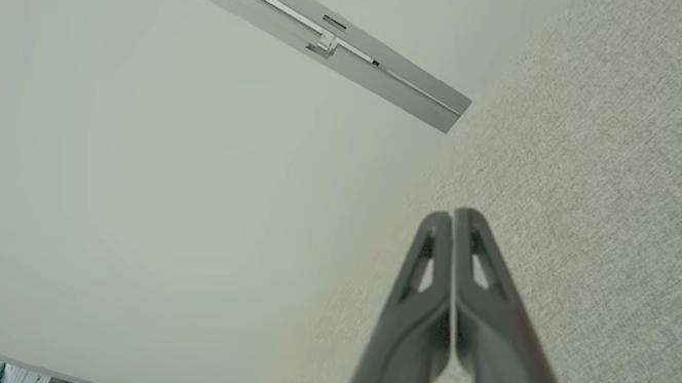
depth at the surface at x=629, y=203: 20.9 centimeters
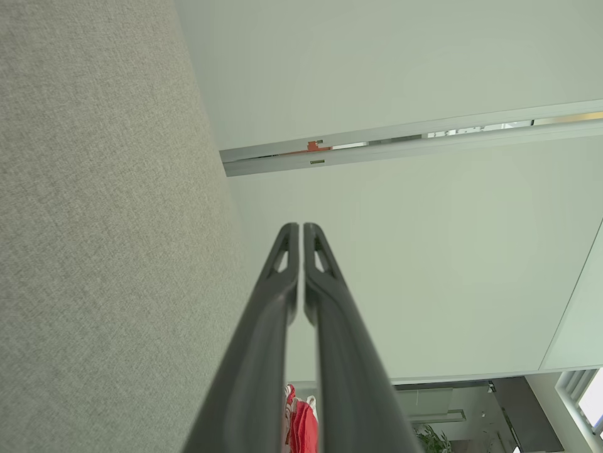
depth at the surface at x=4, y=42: 13.8 centimeters
